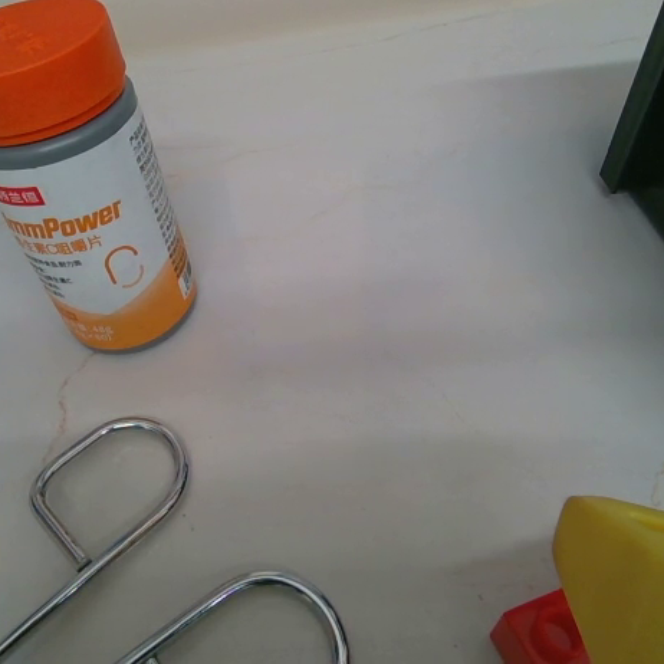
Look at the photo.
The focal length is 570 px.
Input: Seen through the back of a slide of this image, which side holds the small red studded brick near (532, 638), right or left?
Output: left
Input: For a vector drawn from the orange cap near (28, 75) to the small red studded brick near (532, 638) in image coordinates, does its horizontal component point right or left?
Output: right
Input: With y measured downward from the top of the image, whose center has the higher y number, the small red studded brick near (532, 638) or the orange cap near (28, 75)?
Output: the small red studded brick
